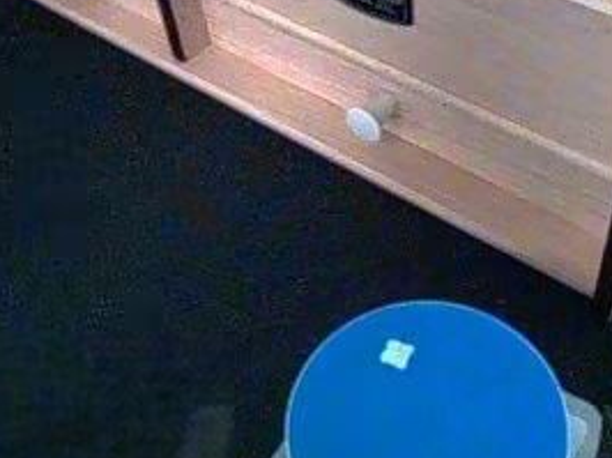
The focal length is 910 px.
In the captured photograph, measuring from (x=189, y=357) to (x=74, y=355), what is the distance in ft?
0.10

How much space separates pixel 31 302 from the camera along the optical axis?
0.881 ft

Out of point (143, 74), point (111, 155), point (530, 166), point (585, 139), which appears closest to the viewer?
point (585, 139)

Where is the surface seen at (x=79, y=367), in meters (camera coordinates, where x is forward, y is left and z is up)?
(0.254, 0.061, -0.037)

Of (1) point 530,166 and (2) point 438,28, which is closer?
(2) point 438,28

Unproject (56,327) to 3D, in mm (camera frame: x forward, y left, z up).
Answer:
(263, 69, -27)

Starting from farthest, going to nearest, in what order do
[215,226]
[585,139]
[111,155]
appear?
[111,155] → [215,226] → [585,139]

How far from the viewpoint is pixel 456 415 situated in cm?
16.3

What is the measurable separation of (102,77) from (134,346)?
0.11 metres

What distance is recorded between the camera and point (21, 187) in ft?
0.97

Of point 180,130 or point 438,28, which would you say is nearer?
point 438,28

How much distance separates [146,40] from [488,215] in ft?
0.46

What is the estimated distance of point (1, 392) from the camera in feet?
0.83

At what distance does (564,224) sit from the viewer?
25.3 cm

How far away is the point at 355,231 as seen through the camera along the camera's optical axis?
0.27 metres

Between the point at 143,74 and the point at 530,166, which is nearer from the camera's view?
the point at 530,166

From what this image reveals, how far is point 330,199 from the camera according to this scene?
10.94 inches

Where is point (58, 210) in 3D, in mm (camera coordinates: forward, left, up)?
(288, 76, 6)

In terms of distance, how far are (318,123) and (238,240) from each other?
0.154 feet

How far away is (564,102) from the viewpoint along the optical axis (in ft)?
0.70

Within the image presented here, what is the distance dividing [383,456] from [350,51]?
0.13 m

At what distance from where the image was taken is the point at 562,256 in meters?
0.25

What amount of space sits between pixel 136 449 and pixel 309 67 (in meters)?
0.12
